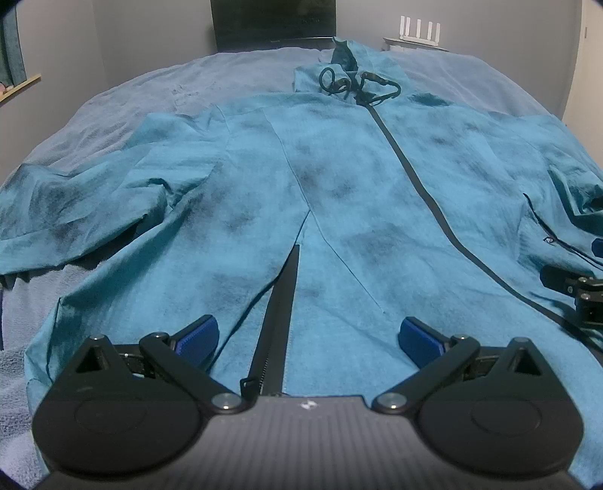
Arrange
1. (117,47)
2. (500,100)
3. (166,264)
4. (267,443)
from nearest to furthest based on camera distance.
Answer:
(267,443) → (166,264) → (500,100) → (117,47)

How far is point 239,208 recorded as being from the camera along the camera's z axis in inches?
10.89

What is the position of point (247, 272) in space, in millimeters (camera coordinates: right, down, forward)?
(-48, 17, 221)

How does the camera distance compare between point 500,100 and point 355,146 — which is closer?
point 355,146

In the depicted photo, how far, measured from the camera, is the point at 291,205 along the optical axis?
285mm

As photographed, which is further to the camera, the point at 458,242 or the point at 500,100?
the point at 500,100

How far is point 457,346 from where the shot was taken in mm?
86

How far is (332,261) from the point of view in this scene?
9.05 inches

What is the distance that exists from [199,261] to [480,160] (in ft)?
1.257

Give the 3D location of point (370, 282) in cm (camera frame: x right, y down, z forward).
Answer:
(4.8, 2.4, 20.8)

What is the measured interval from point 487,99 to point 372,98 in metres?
0.362

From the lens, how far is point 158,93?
0.644 meters

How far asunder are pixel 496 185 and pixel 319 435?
0.373 m

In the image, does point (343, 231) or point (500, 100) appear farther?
point (500, 100)

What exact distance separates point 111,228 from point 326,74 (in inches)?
19.83

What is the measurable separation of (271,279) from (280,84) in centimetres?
57.3

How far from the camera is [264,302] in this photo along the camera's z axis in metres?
0.199

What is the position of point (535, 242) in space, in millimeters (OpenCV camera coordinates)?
(260, -9, 240)

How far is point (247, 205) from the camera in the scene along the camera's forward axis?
0.280m

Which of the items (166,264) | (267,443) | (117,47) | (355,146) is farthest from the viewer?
(117,47)

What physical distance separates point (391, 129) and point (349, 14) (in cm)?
156.7

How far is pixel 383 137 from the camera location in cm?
39.1

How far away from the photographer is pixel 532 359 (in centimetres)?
6.7
